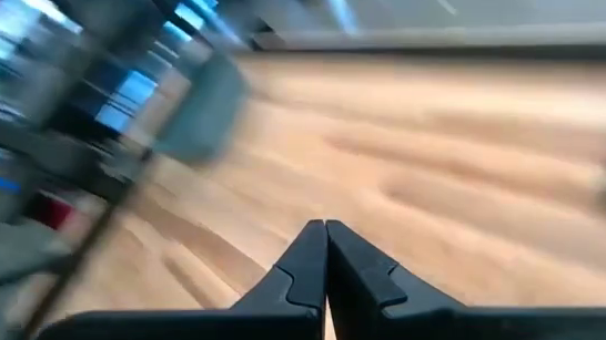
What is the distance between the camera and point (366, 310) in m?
0.065

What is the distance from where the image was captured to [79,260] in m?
0.687

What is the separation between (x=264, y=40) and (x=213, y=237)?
39.7 centimetres

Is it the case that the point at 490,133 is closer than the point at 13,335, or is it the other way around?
the point at 490,133

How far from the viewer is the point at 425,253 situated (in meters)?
0.340

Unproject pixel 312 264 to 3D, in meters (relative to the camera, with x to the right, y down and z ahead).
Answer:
(0.002, 0.020, 0.075)

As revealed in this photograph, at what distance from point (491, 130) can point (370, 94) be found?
16.6 centimetres

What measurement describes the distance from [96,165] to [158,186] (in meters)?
0.129

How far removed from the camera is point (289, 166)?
50.1 cm

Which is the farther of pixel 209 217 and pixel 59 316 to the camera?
pixel 59 316

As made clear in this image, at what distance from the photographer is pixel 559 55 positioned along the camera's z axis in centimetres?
35.3

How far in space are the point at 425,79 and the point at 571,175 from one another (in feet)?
0.636

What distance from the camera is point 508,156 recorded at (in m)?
0.341

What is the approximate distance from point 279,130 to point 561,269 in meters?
0.386

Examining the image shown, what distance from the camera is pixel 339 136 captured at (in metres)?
0.477

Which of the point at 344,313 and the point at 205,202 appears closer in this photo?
the point at 344,313

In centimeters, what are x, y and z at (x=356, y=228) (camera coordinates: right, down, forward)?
(5.8, 6.4, 39.4)

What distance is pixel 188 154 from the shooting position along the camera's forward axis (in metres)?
0.589

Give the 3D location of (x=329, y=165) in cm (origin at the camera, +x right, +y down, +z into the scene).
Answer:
(3.3, -0.6, 46.0)

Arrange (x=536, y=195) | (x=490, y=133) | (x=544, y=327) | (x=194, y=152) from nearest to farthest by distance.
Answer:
(x=544, y=327), (x=536, y=195), (x=490, y=133), (x=194, y=152)

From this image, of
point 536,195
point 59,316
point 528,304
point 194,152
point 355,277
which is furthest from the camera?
point 59,316

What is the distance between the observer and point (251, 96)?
644 mm

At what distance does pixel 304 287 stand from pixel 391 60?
472 millimetres
